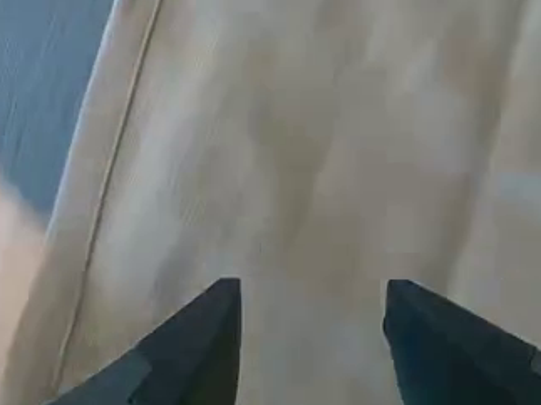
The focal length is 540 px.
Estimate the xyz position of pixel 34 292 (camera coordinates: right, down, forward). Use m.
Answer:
(-0.069, 0.026, 0.157)

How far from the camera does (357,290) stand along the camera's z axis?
152 millimetres

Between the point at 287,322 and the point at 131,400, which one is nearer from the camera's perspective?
the point at 131,400

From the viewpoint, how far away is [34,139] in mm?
164

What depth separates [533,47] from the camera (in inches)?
6.39

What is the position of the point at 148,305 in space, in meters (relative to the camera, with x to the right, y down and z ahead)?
(-0.035, 0.030, 0.155)

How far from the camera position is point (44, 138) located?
16.4 cm

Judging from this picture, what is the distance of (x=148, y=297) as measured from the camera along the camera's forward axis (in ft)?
0.510

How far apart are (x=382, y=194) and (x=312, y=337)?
0.045 metres

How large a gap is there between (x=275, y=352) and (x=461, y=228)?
6.3cm

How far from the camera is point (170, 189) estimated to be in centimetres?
16.0

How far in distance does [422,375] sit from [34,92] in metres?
0.140

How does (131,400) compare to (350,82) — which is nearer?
(131,400)

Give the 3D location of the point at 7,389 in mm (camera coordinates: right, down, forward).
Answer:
(-76, 54, 153)

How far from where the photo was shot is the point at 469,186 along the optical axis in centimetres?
15.7

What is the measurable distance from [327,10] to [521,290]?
10.0cm

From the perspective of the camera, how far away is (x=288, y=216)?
6.20 inches

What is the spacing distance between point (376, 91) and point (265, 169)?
4.0cm

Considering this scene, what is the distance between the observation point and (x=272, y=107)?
0.534 ft

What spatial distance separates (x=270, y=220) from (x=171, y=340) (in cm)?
8.4

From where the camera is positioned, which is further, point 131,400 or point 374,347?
point 374,347
